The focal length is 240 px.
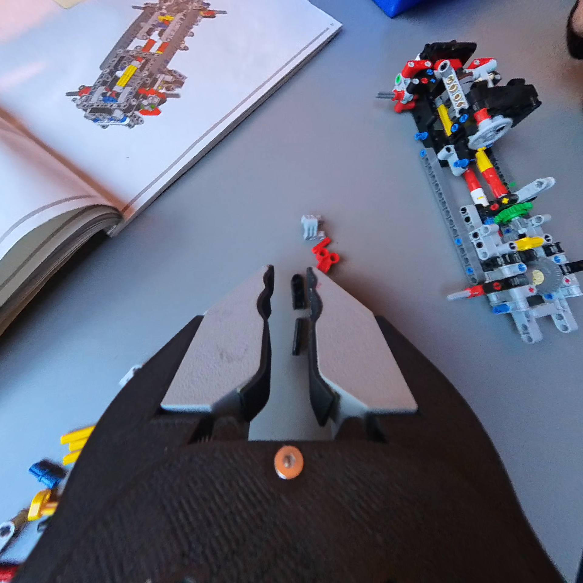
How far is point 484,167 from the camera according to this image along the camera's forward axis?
7.48 inches

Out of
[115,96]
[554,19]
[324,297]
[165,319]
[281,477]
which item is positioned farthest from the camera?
[554,19]

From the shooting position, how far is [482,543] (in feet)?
0.132

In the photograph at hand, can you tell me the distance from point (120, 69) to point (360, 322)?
9.66 inches

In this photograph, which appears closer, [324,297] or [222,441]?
[222,441]

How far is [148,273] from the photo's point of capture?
156 mm

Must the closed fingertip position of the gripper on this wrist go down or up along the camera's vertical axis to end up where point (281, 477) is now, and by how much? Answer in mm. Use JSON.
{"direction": "down", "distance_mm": 52}

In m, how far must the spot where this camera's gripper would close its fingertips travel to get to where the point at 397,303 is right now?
0.085

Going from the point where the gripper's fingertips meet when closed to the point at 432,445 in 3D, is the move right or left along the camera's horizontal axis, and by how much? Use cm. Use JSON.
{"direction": "right", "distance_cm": 3.3}

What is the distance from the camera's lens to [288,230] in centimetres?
17.7

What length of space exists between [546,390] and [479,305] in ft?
0.250

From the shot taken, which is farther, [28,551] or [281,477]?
[28,551]

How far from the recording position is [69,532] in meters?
0.044

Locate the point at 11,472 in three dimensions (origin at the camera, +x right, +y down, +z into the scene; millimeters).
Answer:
(-142, 92, 124)

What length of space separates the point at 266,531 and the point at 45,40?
12.11 inches

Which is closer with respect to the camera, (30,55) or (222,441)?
(222,441)

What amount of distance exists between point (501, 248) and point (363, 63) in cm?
20.3

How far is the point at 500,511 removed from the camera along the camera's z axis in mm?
47

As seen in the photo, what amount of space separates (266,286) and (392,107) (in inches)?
8.52

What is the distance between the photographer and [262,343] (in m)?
0.083

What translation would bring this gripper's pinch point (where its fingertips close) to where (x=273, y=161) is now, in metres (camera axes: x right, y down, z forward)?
(-0.014, -0.085, 0.036)

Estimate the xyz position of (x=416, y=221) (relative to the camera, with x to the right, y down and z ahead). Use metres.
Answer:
(0.100, -0.056, 0.196)

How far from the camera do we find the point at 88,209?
13.6 cm

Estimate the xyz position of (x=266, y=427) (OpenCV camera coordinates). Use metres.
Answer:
(-0.015, 0.082, 0.147)

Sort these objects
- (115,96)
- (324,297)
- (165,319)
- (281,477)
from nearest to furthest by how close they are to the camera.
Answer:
(281,477), (324,297), (165,319), (115,96)

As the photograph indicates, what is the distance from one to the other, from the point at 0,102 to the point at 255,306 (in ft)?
0.741

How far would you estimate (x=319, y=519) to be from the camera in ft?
0.139
